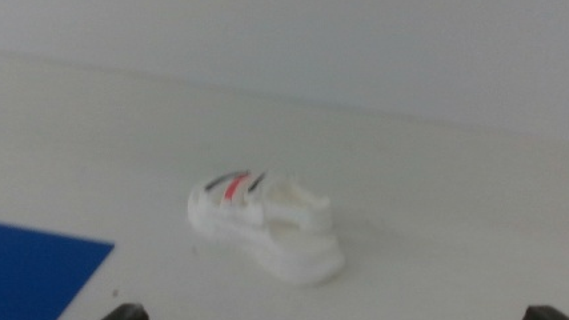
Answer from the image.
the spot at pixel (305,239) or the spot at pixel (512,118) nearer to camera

the spot at pixel (305,239)

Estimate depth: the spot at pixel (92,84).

61 cm

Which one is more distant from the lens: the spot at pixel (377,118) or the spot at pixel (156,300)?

the spot at pixel (377,118)

